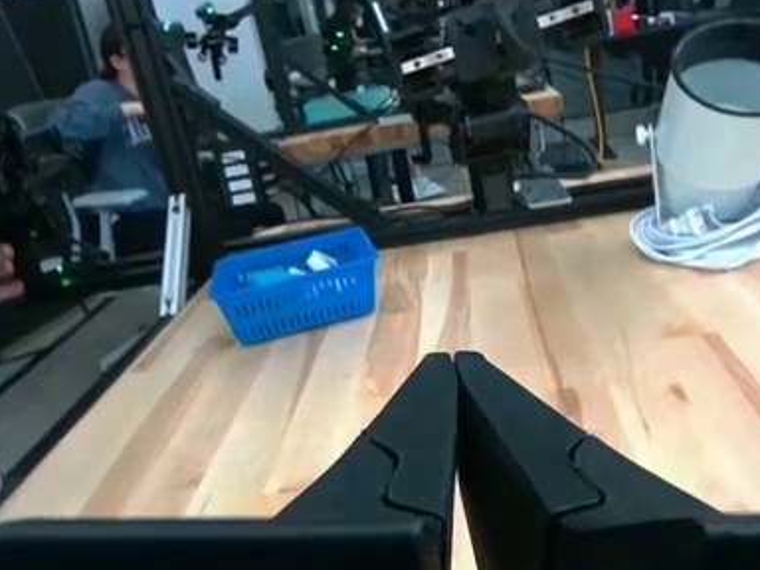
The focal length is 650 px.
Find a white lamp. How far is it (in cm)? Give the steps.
Location: (731, 185)
Edge pixels: (715, 267), (736, 20)
Span in the image = √((736 − 715)² + (267 − 20)²) = 248 px
Physical span ≈ 20.8 cm
Distance from the camera = focal length × physical span / span in the image = 650 × 20.8 / 248 = 54.5 cm
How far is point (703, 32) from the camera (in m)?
0.534
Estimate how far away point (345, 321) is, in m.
0.600
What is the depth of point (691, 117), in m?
0.505
